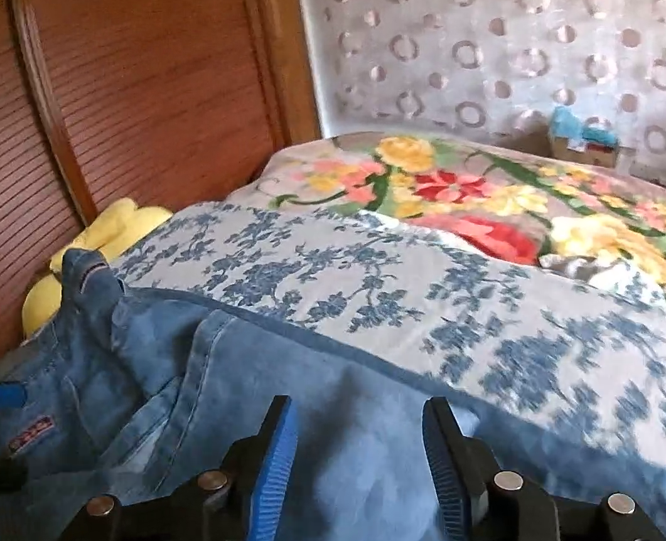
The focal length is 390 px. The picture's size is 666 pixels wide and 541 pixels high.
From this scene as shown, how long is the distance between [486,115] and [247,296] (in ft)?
5.763

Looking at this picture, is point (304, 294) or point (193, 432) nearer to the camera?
point (193, 432)

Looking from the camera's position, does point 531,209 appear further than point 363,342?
Yes

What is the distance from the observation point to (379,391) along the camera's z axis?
17.3cm

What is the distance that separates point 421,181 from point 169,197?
66.6cm

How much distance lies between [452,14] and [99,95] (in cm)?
151.3

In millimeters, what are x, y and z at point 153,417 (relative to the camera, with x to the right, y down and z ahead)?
(-99, 77, 186)

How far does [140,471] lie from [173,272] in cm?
24.0

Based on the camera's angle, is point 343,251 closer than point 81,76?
Yes

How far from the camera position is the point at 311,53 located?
1.933 m

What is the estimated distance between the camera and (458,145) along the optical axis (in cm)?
115.8

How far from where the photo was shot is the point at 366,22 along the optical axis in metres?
1.696

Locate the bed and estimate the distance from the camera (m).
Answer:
[583, 324], 0.237 m

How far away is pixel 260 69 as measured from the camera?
1.082 metres

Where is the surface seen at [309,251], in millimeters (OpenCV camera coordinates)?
(-22, -18, 359)

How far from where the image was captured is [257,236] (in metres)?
0.397

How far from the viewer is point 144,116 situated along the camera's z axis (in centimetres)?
82.0

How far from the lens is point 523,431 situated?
171 millimetres
